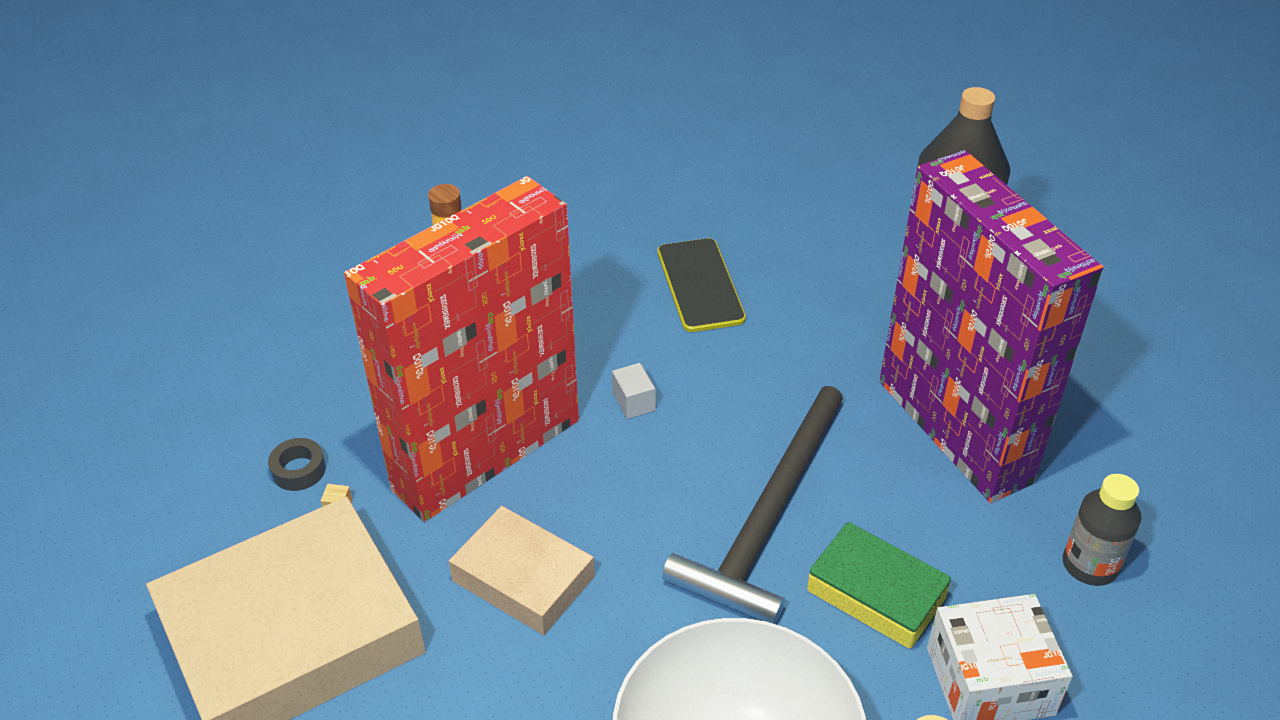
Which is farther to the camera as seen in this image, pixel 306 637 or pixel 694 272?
pixel 694 272

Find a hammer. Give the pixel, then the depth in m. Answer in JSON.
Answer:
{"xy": [758, 526], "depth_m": 1.216}

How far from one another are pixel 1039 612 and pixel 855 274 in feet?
1.70

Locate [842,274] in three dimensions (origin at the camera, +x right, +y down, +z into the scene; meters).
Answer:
(0.234, -0.099, 1.508)

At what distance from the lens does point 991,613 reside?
1.10 metres

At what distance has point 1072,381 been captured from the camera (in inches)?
54.46

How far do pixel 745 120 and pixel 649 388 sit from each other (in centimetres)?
54.5

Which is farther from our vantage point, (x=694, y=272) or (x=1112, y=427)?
(x=694, y=272)

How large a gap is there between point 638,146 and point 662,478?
560mm

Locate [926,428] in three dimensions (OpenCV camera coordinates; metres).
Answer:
(0.291, 0.070, 1.327)

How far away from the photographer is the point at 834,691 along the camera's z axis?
1057 millimetres

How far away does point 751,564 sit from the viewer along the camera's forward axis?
3.934ft

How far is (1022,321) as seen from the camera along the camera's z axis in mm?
1121

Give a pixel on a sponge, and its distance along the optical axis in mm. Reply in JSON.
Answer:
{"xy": [878, 584], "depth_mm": 1160}

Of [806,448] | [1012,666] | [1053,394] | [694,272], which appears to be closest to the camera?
[1012,666]

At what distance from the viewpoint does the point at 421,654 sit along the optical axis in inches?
45.18

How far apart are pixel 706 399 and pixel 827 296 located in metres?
0.21

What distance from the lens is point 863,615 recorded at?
1.16 m

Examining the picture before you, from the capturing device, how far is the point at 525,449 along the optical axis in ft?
4.28
